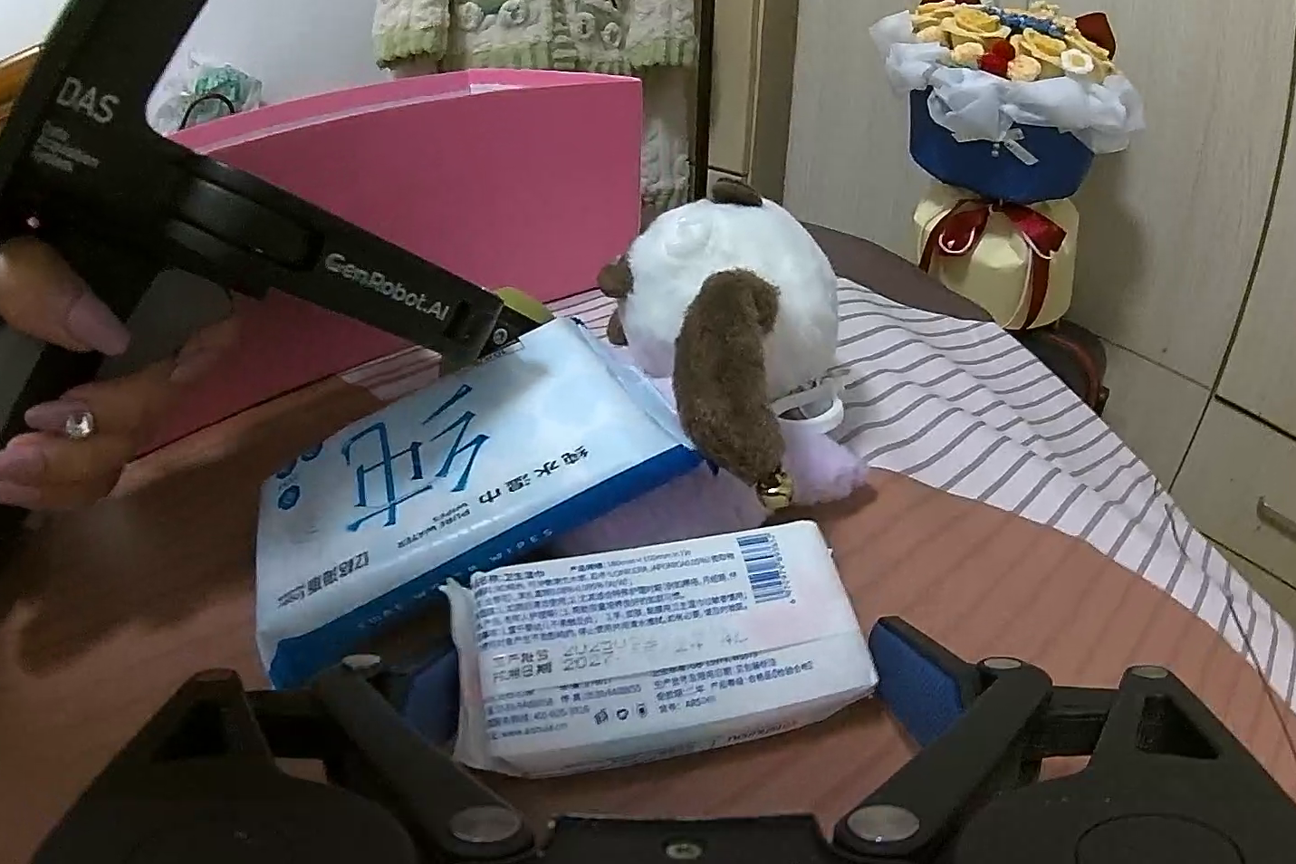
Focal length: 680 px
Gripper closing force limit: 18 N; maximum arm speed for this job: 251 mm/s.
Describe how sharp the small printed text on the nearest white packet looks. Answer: Slightly blurry
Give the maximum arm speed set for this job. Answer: 251 mm/s
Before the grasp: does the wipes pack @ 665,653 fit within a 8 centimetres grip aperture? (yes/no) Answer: yes
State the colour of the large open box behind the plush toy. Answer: The large open box is pink.
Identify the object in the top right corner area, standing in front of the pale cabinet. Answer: It is a bouquet of flowers in a blue wrapped holder on top of a cream box with a red ribbon.
